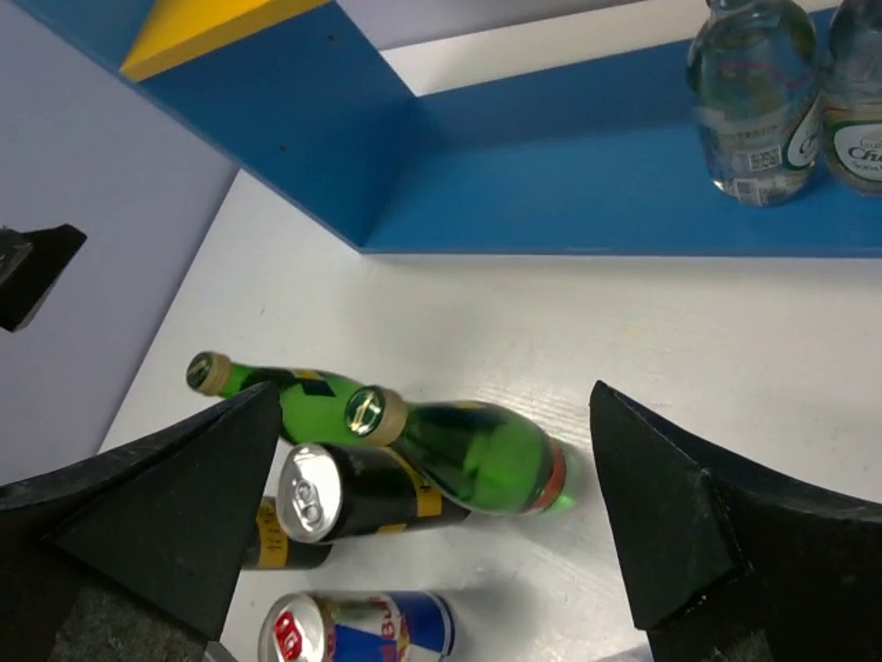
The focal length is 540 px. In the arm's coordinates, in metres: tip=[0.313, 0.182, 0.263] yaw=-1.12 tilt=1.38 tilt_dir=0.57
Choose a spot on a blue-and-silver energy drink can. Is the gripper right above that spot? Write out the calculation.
Blue-and-silver energy drink can: pixel (396, 626)
Where the gripper would land: (668, 512)
Gap right in the picture ≈ -0.154 m
Gap up in the picture ≈ -0.064 m
Picture right, in the arm's axes = (cos(yaw), sin(yaw)) = (cos(-1.12), sin(-1.12)) = (0.436, -0.900)
Picture up, in the arm's axes = (-sin(yaw), cos(yaw)) = (0.900, 0.436)
Move = gap right × picture right + gap up × picture up = -0.154 × (0.436, -0.900) + (-0.064) × (0.900, 0.436) = (-0.125, 0.111) m
New position = tip + move = (0.313, 0.182) + (-0.125, 0.111) = (0.188, 0.293) m
Distance to move = √((-0.125)² + 0.111²) = 0.167 m
Lined up (within 0.02 m)? 0.167 ≥ 0.02, so no
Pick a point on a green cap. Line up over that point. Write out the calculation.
Green cap: pixel (375, 414)
Where the gripper would land: (668, 512)
Gap right in the picture ≈ -0.080 m
Gap up in the picture ≈ 0.026 m
Picture right, in the arm's axes = (cos(yaw), sin(yaw)) = (cos(-1.12), sin(-1.12)) = (0.436, -0.900)
Picture up, in the arm's axes = (-sin(yaw), cos(yaw)) = (0.900, 0.436)
Move = gap right × picture right + gap up × picture up = -0.080 × (0.436, -0.900) + 0.026 × (0.900, 0.436) = (-0.011, 0.083) m
New position = tip + move = (0.313, 0.182) + (-0.011, 0.083) = (0.302, 0.265) m
Distance to move = √((-0.011)² + 0.083²) = 0.084 m
Lined up to begin with (within 0.02 m)? 0.084 ≥ 0.02, so no
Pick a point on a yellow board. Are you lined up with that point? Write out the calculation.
Yellow board: pixel (182, 31)
Where the gripper would land: (668, 512)
Gap right in the picture ≈ -0.179 m
Gap up in the picture ≈ 0.269 m
Picture right, in the arm's axes = (cos(yaw), sin(yaw)) = (cos(-1.12), sin(-1.12)) = (0.436, -0.900)
Picture up, in the arm's axes = (-sin(yaw), cos(yaw)) = (0.900, 0.436)
Move = gap right × picture right + gap up × picture up = -0.179 × (0.436, -0.900) + 0.269 × (0.900, 0.436) = (0.164, 0.278) m
New position = tip + move = (0.313, 0.182) + (0.164, 0.278) = (0.477, 0.460) m
Distance to move = √(0.164² + 0.278²) = 0.323 m
Lined up (within 0.02 m)? 0.323 ≥ 0.02, so no
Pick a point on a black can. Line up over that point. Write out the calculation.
Black can: pixel (353, 490)
Where the gripper would land: (668, 512)
Gap right in the picture ≈ -0.134 m
Gap up in the picture ≈ 0.005 m
Picture right, in the arm's axes = (cos(yaw), sin(yaw)) = (cos(-1.12), sin(-1.12)) = (0.436, -0.900)
Picture up, in the arm's axes = (-sin(yaw), cos(yaw)) = (0.900, 0.436)
Move = gap right × picture right + gap up × picture up = -0.134 × (0.436, -0.900) + 0.005 × (0.900, 0.436) = (-0.054, 0.123) m
New position = tip + move = (0.313, 0.182) + (-0.054, 0.123) = (0.259, 0.305) m
Distance to move = √((-0.054)² + 0.123²) = 0.134 m
Lined up to begin with (within 0.02 m)? 0.134 ≥ 0.02, so no
